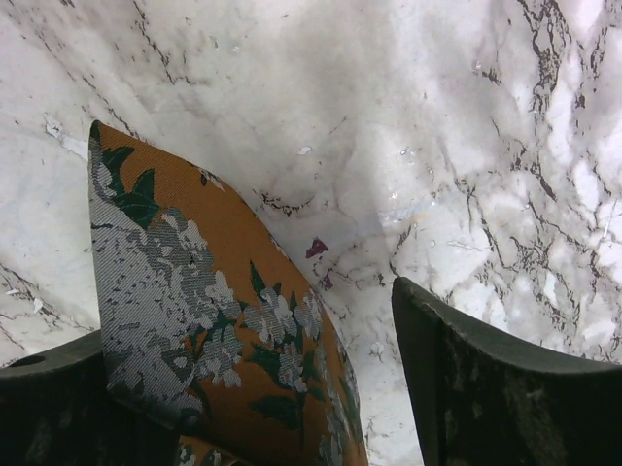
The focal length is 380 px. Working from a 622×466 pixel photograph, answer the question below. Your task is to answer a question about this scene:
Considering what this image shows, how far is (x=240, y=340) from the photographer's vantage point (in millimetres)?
91

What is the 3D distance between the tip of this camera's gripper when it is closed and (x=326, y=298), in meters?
0.02

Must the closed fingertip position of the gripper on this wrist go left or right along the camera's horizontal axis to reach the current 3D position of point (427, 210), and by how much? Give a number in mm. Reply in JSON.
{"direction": "right", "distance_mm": 49}

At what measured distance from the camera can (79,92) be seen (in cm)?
11.6

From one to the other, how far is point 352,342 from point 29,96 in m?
0.15

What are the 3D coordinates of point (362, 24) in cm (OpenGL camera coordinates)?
(1.5, 6.4, -11.5)

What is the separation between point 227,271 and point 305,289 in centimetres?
5.0

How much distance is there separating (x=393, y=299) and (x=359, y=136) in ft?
0.20

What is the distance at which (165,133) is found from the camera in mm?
124

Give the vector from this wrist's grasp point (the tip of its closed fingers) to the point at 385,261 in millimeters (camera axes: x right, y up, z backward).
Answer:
(35, 9, -6)

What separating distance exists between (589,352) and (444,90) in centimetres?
16.1

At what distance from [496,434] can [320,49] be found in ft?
0.36

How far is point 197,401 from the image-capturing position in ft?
0.27

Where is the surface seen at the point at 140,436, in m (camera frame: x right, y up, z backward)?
(-0.041, -0.048, -0.090)

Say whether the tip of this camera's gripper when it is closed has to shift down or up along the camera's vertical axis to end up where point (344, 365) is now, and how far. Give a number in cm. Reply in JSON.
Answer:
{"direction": "down", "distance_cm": 3.6}

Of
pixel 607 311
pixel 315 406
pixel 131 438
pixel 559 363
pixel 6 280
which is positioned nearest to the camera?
pixel 559 363

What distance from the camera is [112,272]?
3.04 inches

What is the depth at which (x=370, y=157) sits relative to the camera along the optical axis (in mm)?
135

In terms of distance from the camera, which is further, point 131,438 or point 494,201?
point 494,201

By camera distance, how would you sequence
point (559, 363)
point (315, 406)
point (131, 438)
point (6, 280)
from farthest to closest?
1. point (6, 280)
2. point (315, 406)
3. point (131, 438)
4. point (559, 363)

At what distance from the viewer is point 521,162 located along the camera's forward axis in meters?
0.14

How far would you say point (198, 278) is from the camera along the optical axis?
0.09 m

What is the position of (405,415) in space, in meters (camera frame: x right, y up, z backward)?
(0.049, -0.096, -0.201)

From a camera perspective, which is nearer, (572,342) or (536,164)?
(536,164)

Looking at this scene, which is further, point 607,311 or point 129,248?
point 607,311

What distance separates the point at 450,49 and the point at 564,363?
99 millimetres

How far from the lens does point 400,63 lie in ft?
0.40
